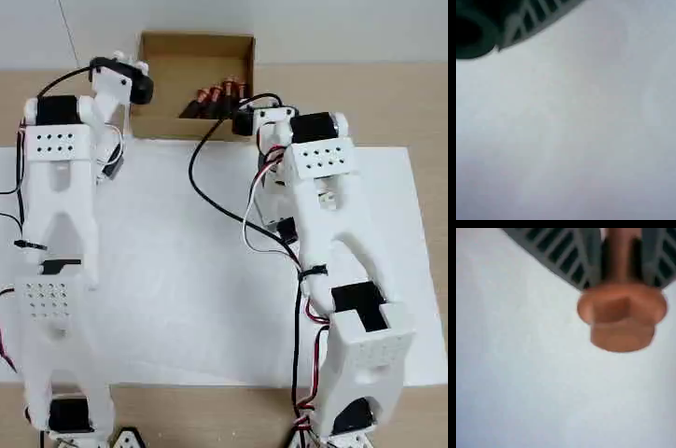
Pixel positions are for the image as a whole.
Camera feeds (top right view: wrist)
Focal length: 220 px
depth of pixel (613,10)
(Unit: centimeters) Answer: 16.1
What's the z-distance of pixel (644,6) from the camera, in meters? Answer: 0.160
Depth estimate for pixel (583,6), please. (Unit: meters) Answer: 0.159
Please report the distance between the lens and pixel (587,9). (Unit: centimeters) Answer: 16.0
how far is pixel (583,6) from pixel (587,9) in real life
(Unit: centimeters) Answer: 0.3
